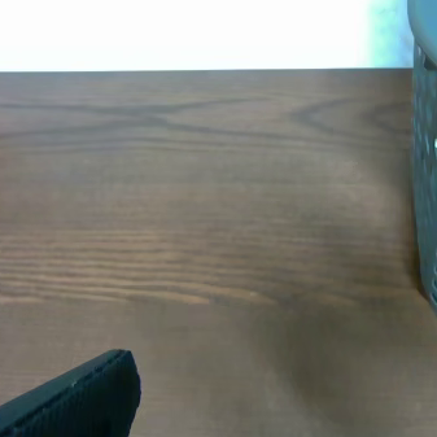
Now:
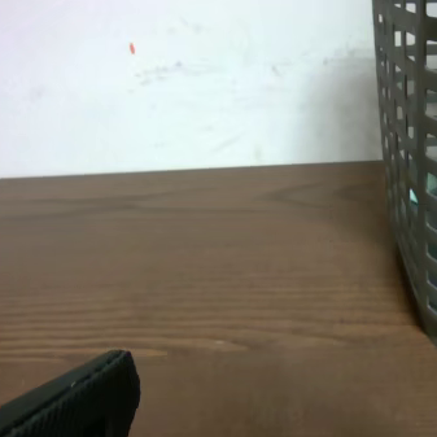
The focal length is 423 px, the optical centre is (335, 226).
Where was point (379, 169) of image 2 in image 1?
[411, 81]
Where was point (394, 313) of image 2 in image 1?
[404, 275]
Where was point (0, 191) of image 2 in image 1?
[29, 91]
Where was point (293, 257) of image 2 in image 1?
[317, 201]
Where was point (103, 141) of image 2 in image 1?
[121, 39]
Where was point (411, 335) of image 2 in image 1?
[416, 300]
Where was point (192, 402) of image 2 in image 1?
[233, 350]
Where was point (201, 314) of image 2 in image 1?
[236, 262]
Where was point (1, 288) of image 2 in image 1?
[60, 219]
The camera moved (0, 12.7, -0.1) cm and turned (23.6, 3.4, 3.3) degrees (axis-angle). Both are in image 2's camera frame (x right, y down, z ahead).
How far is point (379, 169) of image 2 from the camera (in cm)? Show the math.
In image 1: (411, 81)
Lens distortion: small
With the camera's turn undone = (411, 81) rotated by (-23.6, -3.4, -3.3) degrees = (379, 258)
Shift in y = 258 - 169 = 89 px
Pixels from centre = 258 - 226 = 32 px
Depth = (focal length * move down - pixels from centre * move ahead) / shift = (423 * 12.7 - 32 * (-0.1)) / 89 = (5372.1 - (-3.2)) / 89 = 5375.3 / 89 = 60.4 cm
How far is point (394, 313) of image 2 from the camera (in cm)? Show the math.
In image 1: (404, 275)
Lens distortion: small
With the camera's turn undone = (404, 275) rotated by (-23.6, -3.4, -3.3) degrees = (395, 467)
Shift in y = 467 - 313 = 154 px
Pixels from centre = 467 - 226 = 241 px
Depth = (focal length * move down - pixels from centre * move ahead) / shift = (423 * 12.7 - 241 * (-0.1)) / 154 = (5372.1 - (-24.1)) / 154 = 5396.2 / 154 = 35.0 cm
